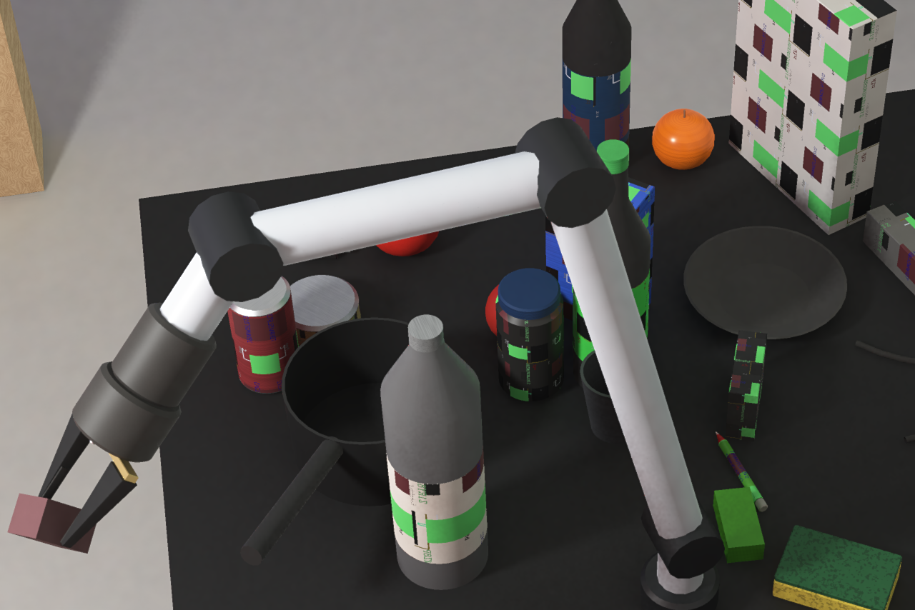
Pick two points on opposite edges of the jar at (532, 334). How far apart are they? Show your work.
Actual size ~ 6.6 cm
Endpoints: (497, 335), (562, 334)
Size in pixels = sqrt((562 - 497)**2 + (335 - 334)**2) = 65 px
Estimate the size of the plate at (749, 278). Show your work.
Actual size ~ 17.2 cm
Endpoints: (685, 269), (846, 294)
Size in pixels = sqrt((846 - 685)**2 + (294 - 269)**2) = 163 px
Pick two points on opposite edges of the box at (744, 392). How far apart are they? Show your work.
Actual size ~ 10.9 cm
Endpoints: (738, 438), (753, 332)
Size in pixels = sqrt((753 - 738)**2 + (438 - 332)**2) = 107 px
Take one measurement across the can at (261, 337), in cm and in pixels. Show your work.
Actual size ~ 6.4 cm
Endpoints: (233, 342), (296, 331)
Size in pixels = sqrt((296 - 233)**2 + (342 - 331)**2) = 64 px
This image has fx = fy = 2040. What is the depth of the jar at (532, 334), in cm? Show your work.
Distance from the camera = focal length * actual size / size in pixels = 2040 * 6.6 / 65 = 207.1 cm
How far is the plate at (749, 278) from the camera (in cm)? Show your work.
Distance from the camera = focal length * actual size / size in pixels = 2040 * 17.2 / 163 = 215.3 cm
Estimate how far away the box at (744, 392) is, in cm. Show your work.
Distance from the camera = focal length * actual size / size in pixels = 2040 * 10.9 / 107 = 207.8 cm
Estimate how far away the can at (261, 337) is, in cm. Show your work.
Distance from the camera = focal length * actual size / size in pixels = 2040 * 6.4 / 64 = 204.0 cm
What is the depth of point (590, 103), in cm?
225.9
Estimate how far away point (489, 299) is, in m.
2.14
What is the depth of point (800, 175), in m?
2.26
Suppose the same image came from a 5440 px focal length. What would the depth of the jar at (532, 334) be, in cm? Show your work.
Distance from the camera = focal length * actual size / size in pixels = 5440 * 6.6 / 65 = 552.4 cm
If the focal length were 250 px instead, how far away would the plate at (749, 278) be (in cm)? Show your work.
Distance from the camera = focal length * actual size / size in pixels = 250 * 17.2 / 163 = 26.4 cm
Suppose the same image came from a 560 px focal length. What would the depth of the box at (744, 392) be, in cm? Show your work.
Distance from the camera = focal length * actual size / size in pixels = 560 * 10.9 / 107 = 57.0 cm
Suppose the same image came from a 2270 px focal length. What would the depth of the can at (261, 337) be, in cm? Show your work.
Distance from the camera = focal length * actual size / size in pixels = 2270 * 6.4 / 64 = 227.0 cm
